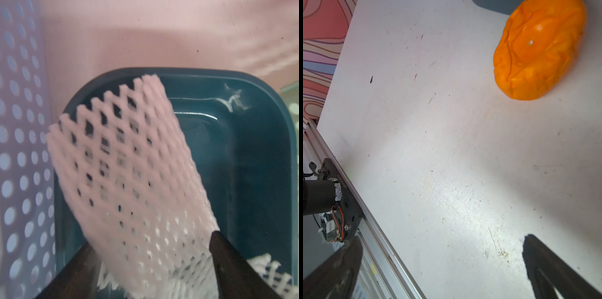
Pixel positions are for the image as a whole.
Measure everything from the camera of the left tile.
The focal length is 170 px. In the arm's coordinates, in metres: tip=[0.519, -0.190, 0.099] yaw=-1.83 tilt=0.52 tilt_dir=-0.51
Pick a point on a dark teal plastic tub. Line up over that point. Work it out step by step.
Dark teal plastic tub: at (279, 116)
Where the gripper would land: (146, 203)
Error right in the picture ≈ 0.091 m
Error up in the picture ≈ 0.072 m
Picture right, in the arm's axes = (cos(yaw), sin(yaw)) = (cos(-1.83), sin(-1.83)) = (-0.256, -0.967)
Picture up, in the arm's axes = (-sin(yaw), cos(yaw)) = (0.967, -0.256)
Move = error right × picture right + error up × picture up = 0.091 × (-0.256, -0.967) + 0.072 × (0.967, -0.256) = (0.046, -0.106) m
New position = tip + move = (0.519, -0.190) + (0.046, -0.106) = (0.565, -0.296) m
Distance to move = √(0.046² + (-0.106)²) = 0.116 m
Lined up before moving (within 0.02 m)? 0.116 ≥ 0.02, so no
